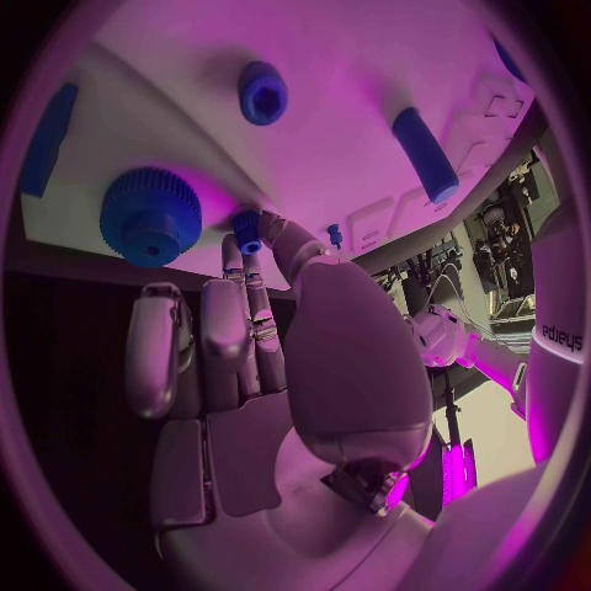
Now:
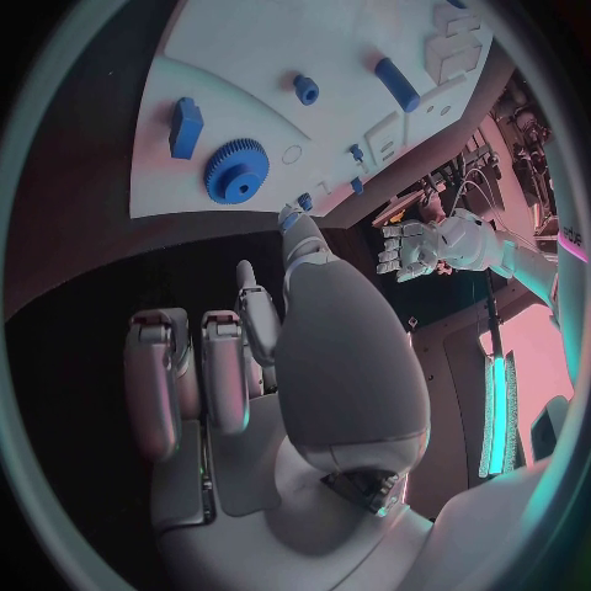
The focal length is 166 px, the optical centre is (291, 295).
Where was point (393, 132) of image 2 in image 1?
[382, 220]
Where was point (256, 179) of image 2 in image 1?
[175, 241]
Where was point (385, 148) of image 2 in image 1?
[369, 236]
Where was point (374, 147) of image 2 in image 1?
[357, 233]
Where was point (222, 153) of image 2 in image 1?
[126, 182]
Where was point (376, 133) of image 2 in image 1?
[363, 217]
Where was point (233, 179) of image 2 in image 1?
[137, 229]
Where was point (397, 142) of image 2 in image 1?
[382, 232]
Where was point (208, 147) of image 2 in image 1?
[112, 169]
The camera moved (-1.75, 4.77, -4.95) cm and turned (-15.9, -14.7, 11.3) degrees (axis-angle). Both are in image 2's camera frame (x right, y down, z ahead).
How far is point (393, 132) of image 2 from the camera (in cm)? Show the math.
Match in image 1: (382, 220)
Lens distortion: too large to triangulate
Estimated depth ≈ 16.1 cm
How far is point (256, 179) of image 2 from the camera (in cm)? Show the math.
Match in image 1: (175, 241)
Lens distortion: too large to triangulate
Estimated depth ≈ 13.1 cm
